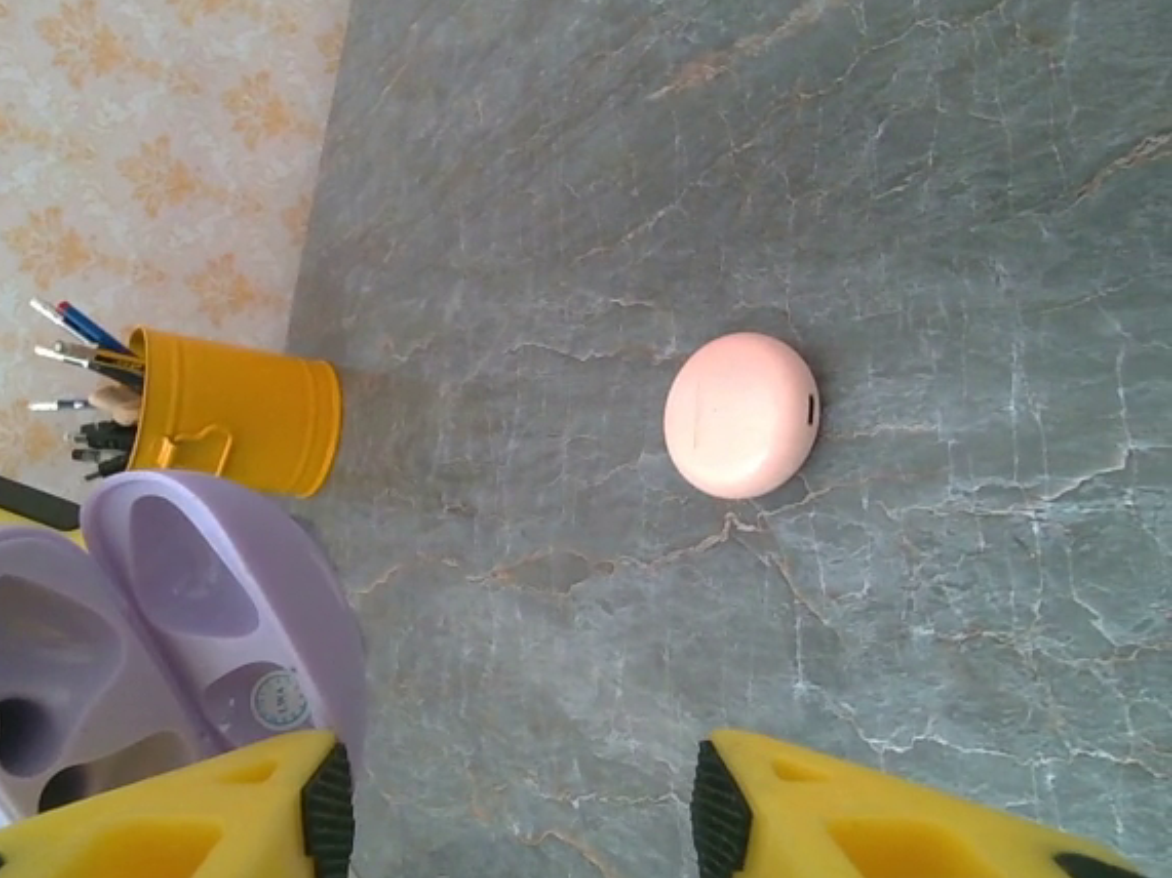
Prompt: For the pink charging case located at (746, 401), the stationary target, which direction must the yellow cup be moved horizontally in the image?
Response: Right.

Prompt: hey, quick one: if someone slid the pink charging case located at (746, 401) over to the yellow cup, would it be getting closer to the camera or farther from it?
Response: Farther.

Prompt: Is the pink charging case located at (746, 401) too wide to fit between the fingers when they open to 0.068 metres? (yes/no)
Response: No.

